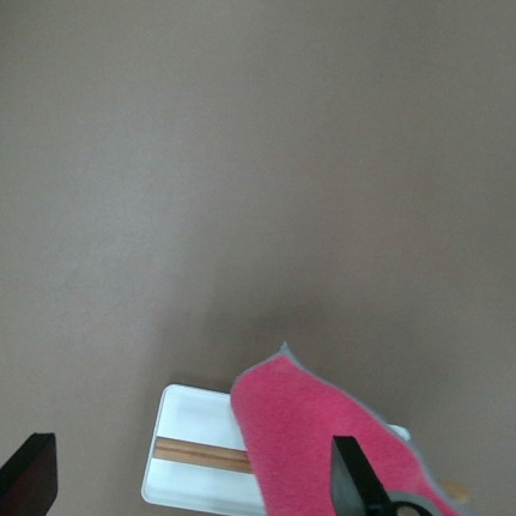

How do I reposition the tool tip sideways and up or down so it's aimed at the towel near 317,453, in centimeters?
Lining up the fingers on the towel near 317,453 means moving them 6.9cm right and 6.8cm down.

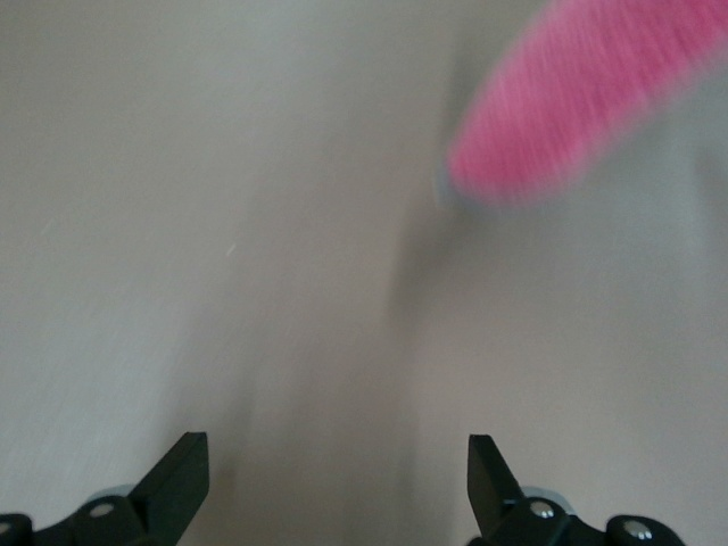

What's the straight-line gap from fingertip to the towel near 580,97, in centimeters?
Measured from the fingertips, the towel near 580,97 is 17.3cm away.

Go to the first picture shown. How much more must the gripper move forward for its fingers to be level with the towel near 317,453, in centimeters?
Counting only the direction the gripper points, the towel near 317,453 is ahead of the jaw tips by 12.6cm.

